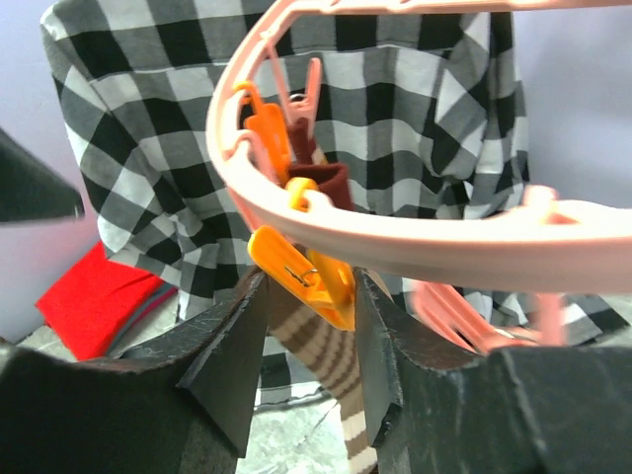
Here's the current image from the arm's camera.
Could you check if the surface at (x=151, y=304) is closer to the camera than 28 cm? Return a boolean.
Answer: False
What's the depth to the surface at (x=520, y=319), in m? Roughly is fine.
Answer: ~0.44 m.
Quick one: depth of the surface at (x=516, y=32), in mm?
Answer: ~384 mm.
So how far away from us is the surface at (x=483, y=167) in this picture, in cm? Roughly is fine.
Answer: ~42 cm.
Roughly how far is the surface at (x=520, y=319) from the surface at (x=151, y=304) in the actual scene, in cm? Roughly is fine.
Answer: ~53 cm.
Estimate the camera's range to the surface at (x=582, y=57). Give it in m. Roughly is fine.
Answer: ~0.35 m.
